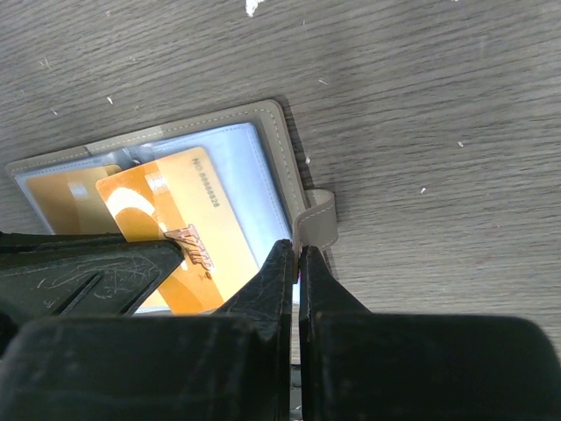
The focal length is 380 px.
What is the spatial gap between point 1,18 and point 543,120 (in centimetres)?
22.6

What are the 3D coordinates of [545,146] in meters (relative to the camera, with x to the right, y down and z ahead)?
(0.096, -0.023, 0.130)

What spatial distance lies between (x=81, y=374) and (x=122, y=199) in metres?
0.164

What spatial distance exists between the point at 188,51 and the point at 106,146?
69 millimetres

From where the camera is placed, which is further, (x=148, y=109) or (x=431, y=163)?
(x=148, y=109)

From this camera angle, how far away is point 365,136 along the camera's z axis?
14.9 centimetres

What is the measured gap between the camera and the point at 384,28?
0.422 ft

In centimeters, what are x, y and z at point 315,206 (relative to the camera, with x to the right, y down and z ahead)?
(1.6, -0.2, 16.8)

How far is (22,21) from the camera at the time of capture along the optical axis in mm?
172

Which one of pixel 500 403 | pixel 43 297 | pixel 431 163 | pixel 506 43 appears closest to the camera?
pixel 500 403

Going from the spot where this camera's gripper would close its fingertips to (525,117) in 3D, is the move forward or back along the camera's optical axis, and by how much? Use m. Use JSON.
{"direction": "back", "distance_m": 0.022}

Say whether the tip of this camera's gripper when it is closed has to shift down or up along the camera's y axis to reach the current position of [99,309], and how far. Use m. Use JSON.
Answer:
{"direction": "down", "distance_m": 0.029}

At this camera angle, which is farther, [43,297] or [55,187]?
[55,187]

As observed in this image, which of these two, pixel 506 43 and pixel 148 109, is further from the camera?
pixel 148 109

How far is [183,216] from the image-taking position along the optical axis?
0.183 m

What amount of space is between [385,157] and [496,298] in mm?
85

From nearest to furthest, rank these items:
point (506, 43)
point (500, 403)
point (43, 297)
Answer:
point (500, 403), point (506, 43), point (43, 297)

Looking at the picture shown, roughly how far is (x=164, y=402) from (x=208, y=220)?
0.153 m

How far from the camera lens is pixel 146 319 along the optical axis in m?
0.036

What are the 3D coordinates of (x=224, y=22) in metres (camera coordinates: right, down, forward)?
(-0.021, -0.071, 0.145)

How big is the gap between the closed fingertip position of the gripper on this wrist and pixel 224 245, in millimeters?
50

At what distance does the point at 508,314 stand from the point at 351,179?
0.322 feet

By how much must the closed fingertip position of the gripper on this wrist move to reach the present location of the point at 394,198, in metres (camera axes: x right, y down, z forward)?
(0.041, -0.022, 0.009)

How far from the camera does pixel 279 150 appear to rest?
0.160 m

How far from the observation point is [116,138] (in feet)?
0.613

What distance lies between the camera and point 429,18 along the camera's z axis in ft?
0.403

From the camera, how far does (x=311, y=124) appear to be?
15.4 cm
